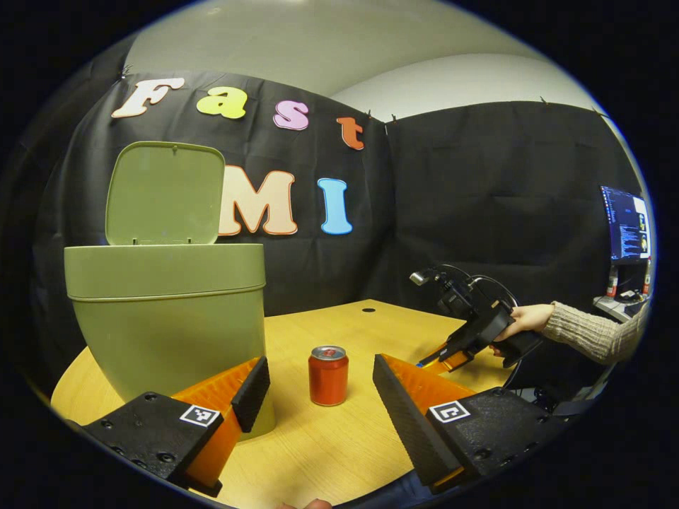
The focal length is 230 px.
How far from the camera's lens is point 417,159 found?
1119mm

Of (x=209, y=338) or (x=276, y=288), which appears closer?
(x=209, y=338)

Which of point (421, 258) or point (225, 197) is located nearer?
point (225, 197)

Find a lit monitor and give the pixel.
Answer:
(628,226)

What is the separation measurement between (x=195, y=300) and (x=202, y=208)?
212 mm

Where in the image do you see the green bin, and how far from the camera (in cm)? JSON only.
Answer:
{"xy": [165, 311], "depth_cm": 11.6}

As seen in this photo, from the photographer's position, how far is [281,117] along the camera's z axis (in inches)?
32.63

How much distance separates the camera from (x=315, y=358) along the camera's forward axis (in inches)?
10.36

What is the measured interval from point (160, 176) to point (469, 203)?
3.690 feet

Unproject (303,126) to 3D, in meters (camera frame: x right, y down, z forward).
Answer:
(-0.158, -0.693, 0.899)

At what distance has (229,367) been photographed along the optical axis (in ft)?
0.500

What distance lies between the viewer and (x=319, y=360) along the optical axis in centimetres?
25.8

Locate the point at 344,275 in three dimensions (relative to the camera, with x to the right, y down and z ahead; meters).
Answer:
(0.022, 0.107, 1.009)

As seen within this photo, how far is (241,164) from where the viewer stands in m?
0.727

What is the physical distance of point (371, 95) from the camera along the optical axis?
59.61 inches

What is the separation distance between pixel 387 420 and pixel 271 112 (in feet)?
3.962

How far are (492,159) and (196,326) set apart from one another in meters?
1.251

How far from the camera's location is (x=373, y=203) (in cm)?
112.8

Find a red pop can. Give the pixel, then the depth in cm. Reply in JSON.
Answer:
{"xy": [327, 378], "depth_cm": 25.5}

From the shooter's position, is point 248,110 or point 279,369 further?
point 248,110
